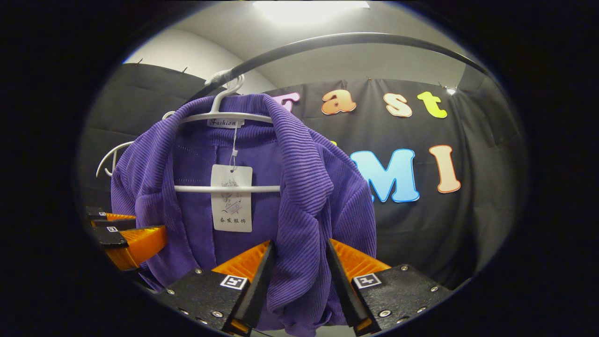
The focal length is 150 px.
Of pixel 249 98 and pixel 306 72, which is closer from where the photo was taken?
pixel 249 98

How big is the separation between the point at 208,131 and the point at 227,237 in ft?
0.500

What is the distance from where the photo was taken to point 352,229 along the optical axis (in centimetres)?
15.8

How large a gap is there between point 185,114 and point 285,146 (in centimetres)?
13.7

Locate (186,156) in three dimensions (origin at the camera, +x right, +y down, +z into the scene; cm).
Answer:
(-13.7, -2.1, 14.3)

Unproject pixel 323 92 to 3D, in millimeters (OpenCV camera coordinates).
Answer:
(161, -624, 903)

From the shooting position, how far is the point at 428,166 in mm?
575

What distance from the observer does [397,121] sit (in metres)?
0.693

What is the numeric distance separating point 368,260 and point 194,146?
0.221m

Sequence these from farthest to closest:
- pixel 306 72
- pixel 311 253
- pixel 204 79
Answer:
1. pixel 306 72
2. pixel 204 79
3. pixel 311 253

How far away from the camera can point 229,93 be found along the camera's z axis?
156mm

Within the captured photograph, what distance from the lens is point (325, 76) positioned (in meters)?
2.100

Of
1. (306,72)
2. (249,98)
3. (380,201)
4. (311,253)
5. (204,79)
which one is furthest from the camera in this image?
(306,72)

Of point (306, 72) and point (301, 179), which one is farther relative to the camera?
point (306, 72)

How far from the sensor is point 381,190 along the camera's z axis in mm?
658

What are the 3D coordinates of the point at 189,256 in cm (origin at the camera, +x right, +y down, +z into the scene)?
(-14.2, 12.3, 12.2)

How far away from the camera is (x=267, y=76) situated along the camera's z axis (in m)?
2.164

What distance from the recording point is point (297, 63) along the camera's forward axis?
1.821 metres

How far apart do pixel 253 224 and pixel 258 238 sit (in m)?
0.020

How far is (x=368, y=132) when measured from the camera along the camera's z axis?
0.746m

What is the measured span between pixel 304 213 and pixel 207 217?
127 millimetres

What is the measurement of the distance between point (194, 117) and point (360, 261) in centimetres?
23.5

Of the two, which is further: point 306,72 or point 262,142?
point 306,72
